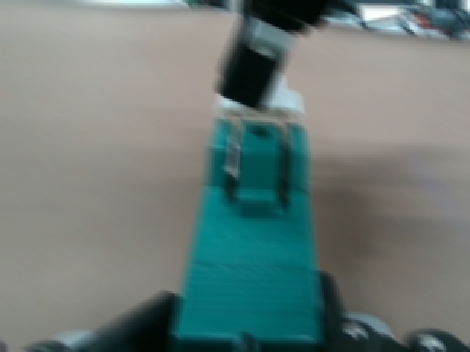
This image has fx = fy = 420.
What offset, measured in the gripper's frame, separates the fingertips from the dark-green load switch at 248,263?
Right 0.00 meters / up 0.02 meters / back 0.03 meters
